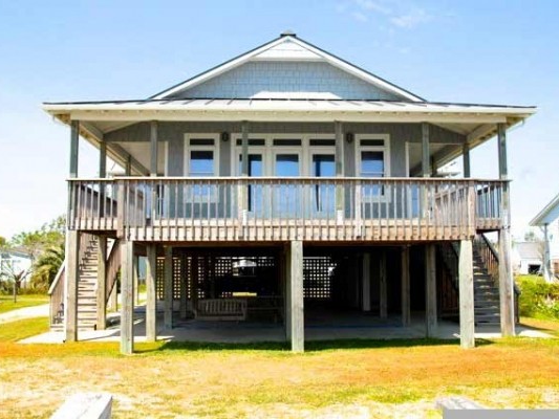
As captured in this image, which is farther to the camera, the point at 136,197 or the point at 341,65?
the point at 341,65

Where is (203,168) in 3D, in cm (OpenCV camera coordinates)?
(-202, -111, 1630)

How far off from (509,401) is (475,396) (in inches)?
18.1

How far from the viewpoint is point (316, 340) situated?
14.1 meters

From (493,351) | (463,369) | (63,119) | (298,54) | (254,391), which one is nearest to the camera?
(254,391)

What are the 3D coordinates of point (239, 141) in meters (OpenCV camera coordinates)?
(-1.07, -1.81, 16.31)

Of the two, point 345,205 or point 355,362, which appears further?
point 345,205

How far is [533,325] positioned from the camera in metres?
17.5

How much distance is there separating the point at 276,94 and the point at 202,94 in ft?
6.89

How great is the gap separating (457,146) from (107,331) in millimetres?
11222

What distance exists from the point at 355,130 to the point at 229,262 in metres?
9.23

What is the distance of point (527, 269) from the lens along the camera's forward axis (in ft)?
201

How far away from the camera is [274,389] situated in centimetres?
888

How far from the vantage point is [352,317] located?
1909 cm

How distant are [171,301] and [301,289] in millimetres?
5611

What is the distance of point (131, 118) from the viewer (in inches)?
562

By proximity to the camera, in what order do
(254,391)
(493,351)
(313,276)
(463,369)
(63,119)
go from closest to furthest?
(254,391) < (463,369) < (493,351) < (63,119) < (313,276)

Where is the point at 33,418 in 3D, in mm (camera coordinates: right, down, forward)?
(-2931, 2488, 7255)

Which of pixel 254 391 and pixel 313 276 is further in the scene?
pixel 313 276

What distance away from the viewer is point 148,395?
8.55 meters

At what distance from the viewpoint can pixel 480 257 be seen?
17.8 meters

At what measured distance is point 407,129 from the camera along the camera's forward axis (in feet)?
54.3

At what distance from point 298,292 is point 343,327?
444 cm
